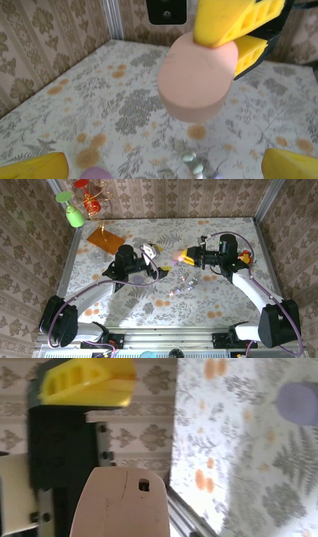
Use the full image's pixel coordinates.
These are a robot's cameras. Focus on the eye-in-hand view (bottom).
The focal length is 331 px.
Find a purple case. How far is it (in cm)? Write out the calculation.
Pixel: (304, 402)
Opposite edges: (306, 382), (306, 425)
Span in pixels = 425 - 382 = 43 px
Actual span ~ 4.3 cm
Depth = focal length * actual span / span in pixels = 331 * 4.3 / 43 = 33.1 cm
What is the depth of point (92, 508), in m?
0.09
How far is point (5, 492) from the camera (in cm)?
21.4
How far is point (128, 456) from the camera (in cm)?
82.0
